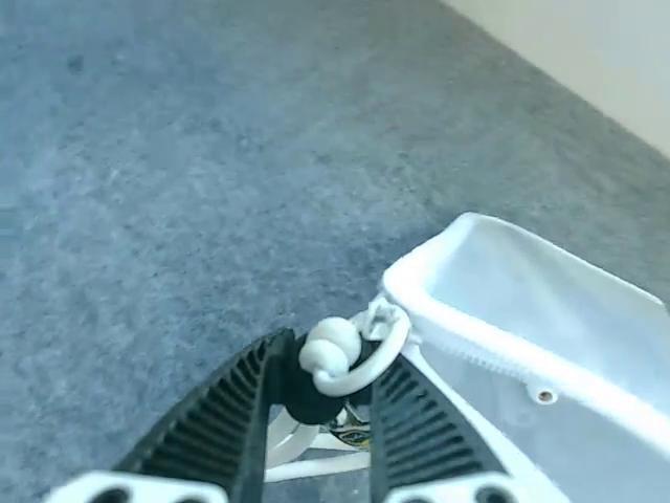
From this vantage point, how far off is the spot at [16, 364]?
Options: 20.0cm | 12.7cm
20.0cm
Estimate how far from the lens the spot at [294, 100] is.
Options: 34.0cm | 18.8cm
34.0cm
From this vantage point, how far off is the spot at [199, 226]?
Options: 9.0cm | 26.0cm | 15.3cm
26.0cm
Depth comparison between the spot at [159, 306] and the spot at [92, 102]: which is farther?
Options: the spot at [92, 102] | the spot at [159, 306]
the spot at [92, 102]
What is the distance between the camera and the spot at [201, 99]?
Options: 31.9cm | 18.5cm
31.9cm
